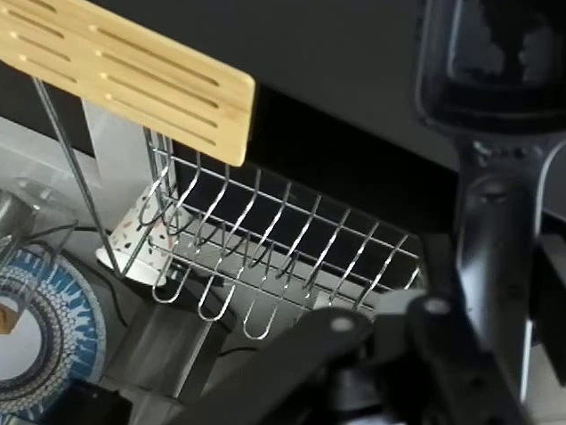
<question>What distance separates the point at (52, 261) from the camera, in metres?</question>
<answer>1.170m</answer>
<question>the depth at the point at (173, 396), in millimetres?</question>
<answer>1141mm</answer>
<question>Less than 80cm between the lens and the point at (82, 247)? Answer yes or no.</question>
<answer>no</answer>
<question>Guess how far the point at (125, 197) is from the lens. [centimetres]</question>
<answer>90.2cm</answer>
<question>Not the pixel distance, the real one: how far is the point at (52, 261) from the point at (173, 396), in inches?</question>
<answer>12.1in</answer>
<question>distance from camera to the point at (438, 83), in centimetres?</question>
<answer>14.3cm</answer>
